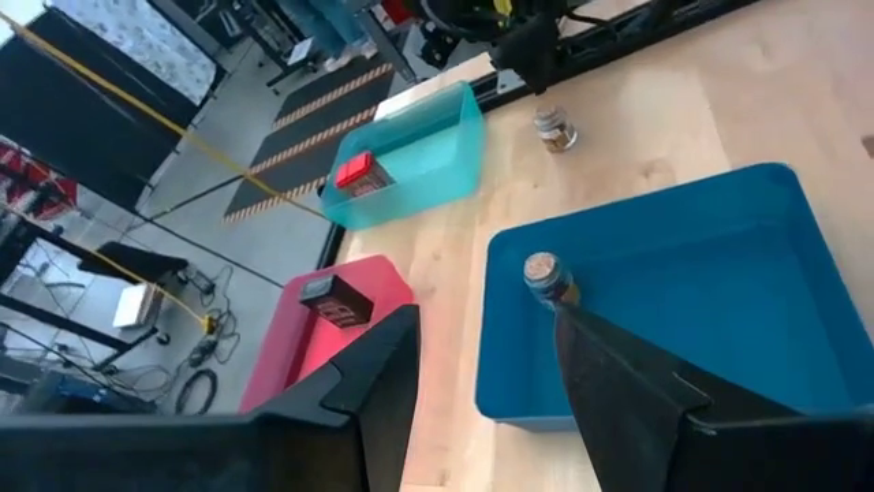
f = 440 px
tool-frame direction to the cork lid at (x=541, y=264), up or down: down
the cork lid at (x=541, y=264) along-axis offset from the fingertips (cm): 28.1
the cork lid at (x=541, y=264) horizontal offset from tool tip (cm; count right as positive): +8.1
